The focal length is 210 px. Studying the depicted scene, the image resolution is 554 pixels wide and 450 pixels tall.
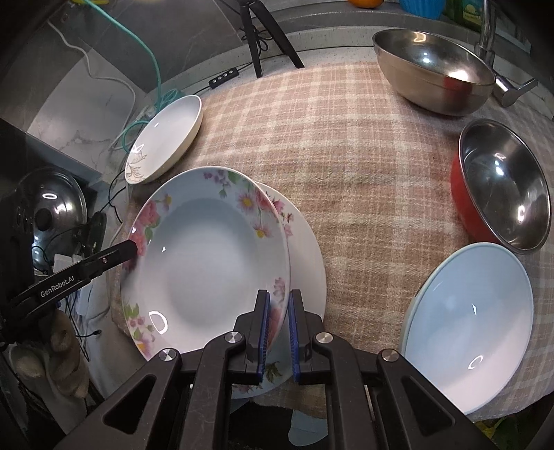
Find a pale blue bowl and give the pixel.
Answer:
(471, 322)

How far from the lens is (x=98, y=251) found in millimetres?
378

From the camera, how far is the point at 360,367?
0.07 m

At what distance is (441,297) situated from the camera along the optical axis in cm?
9.2

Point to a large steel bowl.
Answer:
(432, 65)

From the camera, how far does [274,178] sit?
0.688ft

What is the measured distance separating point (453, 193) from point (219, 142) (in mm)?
269

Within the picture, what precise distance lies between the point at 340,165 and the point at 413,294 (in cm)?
13.2

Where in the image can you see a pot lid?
[52,211]

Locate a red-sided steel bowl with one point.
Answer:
[501,183]

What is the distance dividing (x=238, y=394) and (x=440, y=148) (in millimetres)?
292

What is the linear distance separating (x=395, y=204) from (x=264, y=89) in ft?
0.83

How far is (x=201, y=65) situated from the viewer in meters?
0.36

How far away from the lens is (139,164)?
0.31m

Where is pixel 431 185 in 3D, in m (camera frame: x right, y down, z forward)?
(0.138, -0.049, 0.152)

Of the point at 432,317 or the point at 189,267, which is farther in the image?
the point at 189,267

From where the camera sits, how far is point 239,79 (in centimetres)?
34.8

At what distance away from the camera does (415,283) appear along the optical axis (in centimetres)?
14.2

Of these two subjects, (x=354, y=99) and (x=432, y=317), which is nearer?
(x=432, y=317)

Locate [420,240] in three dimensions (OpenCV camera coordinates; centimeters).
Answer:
(11.7, 0.0, 14.8)

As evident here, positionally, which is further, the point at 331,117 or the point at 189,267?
the point at 331,117
